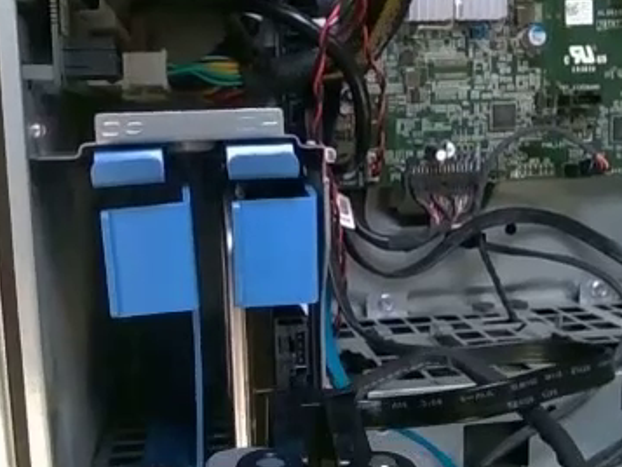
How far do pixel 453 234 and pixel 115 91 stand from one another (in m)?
0.17

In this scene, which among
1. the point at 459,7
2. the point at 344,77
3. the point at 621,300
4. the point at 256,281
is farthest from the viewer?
the point at 621,300

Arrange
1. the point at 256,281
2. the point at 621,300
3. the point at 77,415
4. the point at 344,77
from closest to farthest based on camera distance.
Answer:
1. the point at 256,281
2. the point at 77,415
3. the point at 344,77
4. the point at 621,300

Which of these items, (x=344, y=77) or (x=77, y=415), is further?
(x=344, y=77)

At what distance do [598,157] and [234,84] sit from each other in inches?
6.65

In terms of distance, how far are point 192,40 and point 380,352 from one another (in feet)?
0.49

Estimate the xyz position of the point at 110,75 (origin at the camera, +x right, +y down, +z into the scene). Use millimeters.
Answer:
(-52, -41, 174)

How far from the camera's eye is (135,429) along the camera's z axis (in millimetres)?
263

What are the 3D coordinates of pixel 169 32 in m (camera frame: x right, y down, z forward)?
(-0.059, -0.084, 0.283)

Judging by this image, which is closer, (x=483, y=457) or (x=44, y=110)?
(x=44, y=110)

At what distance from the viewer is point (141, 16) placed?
27.8 centimetres

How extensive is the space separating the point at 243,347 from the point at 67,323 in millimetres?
50

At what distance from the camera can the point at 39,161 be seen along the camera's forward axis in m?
0.15

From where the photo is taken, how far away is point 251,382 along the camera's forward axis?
0.18 metres

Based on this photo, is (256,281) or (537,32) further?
(537,32)

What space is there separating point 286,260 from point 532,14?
205 mm

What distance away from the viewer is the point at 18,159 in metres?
0.14

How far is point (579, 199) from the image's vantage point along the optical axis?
1.120 ft

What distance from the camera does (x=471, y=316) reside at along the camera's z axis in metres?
0.33

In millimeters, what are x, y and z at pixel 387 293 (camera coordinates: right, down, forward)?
(35, 28, 327)

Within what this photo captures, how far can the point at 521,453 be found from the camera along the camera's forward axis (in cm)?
24.9

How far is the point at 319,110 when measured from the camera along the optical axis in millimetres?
257
